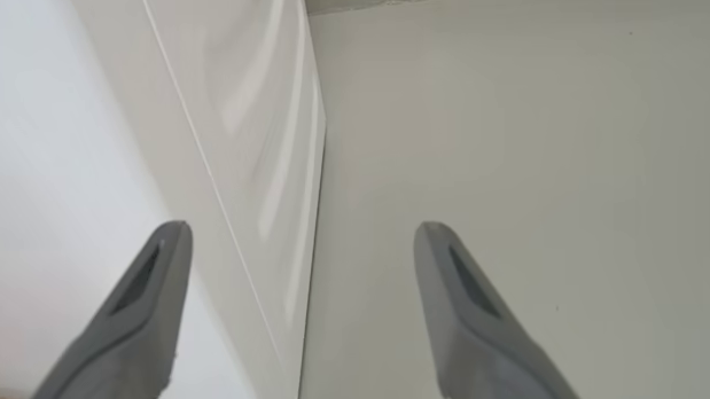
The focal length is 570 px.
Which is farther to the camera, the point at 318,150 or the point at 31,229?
the point at 318,150

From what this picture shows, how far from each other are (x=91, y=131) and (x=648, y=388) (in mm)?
450

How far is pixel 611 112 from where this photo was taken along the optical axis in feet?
2.337

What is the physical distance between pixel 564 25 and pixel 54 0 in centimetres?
83.6

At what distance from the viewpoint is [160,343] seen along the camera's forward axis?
0.274 feet

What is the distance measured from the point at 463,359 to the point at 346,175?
0.613 metres

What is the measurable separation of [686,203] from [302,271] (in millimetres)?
386

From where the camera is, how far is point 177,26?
0.835ft

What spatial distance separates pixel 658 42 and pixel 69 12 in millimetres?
819

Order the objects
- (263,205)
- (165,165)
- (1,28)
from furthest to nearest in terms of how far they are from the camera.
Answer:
(263,205) > (165,165) > (1,28)

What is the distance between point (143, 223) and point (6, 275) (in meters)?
0.096

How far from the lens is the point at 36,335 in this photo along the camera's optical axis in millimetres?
310

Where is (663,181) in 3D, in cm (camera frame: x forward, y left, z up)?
(61.9, -31.5, 1.8)

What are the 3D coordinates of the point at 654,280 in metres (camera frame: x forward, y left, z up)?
(0.533, -0.264, -0.072)

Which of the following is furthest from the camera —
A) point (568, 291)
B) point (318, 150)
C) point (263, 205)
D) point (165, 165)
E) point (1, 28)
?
point (318, 150)

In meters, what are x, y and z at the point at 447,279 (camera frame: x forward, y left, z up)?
(0.091, -0.014, -0.013)

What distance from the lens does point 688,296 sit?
0.516m

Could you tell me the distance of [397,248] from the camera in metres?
0.598

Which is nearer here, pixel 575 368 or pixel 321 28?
pixel 575 368

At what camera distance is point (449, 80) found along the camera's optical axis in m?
0.815

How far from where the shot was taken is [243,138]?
35.7 cm

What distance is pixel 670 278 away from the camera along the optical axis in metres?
0.533
